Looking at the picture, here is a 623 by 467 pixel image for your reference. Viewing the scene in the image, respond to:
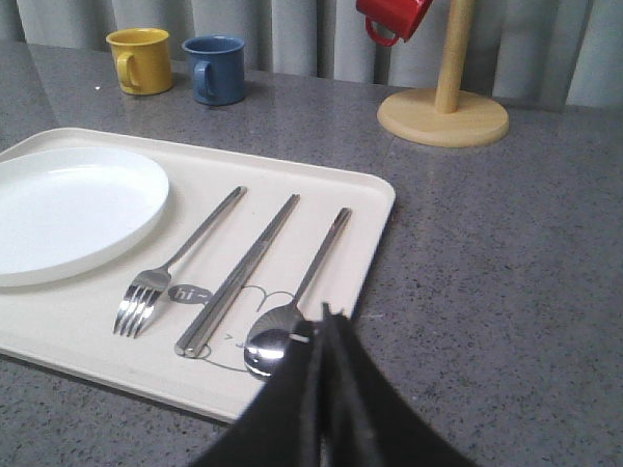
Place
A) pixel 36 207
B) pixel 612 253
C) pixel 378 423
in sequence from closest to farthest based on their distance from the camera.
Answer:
pixel 378 423, pixel 612 253, pixel 36 207

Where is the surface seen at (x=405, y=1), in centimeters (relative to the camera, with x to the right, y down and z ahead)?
(9.3, -22.9, 50.1)

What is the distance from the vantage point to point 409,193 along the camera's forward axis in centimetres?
46.3

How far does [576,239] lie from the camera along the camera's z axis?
16.00 inches

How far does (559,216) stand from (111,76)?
1.963 feet

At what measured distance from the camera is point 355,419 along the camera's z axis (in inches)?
2.96

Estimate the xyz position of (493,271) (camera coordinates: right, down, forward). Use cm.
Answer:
(13.3, 2.7, 37.4)

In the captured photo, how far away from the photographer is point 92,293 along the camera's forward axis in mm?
353

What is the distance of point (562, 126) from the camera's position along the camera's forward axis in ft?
1.91

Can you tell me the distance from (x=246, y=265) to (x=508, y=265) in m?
0.19

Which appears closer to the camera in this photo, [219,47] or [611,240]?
[611,240]

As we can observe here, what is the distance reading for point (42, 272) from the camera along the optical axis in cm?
34.7

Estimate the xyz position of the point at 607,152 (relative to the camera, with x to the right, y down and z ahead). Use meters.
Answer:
(0.307, -0.085, 0.531)

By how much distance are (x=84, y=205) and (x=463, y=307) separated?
0.32 meters

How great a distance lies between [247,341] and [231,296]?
0.04 metres

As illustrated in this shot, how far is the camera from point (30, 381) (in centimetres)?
29.6

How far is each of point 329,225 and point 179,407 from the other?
190 millimetres

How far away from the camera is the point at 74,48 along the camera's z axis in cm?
81.9

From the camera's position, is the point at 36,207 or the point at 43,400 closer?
the point at 43,400

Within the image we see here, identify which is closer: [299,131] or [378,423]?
[378,423]

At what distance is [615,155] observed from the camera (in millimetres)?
526

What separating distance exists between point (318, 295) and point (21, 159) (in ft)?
1.01

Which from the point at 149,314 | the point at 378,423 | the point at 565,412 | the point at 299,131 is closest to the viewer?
the point at 378,423
